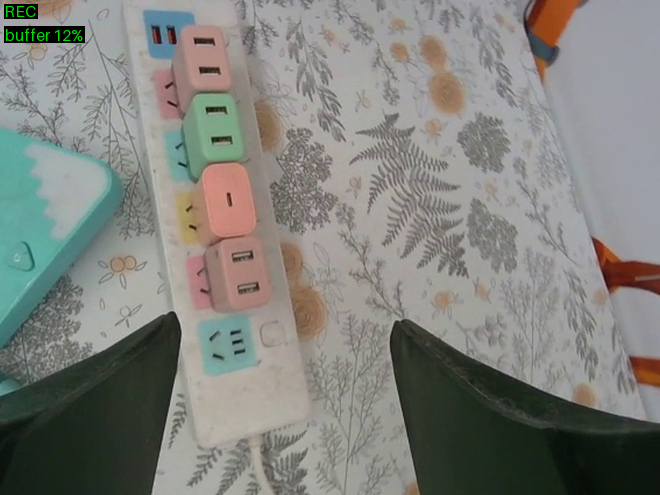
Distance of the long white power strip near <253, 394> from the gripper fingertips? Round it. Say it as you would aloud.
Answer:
Sixteen centimetres
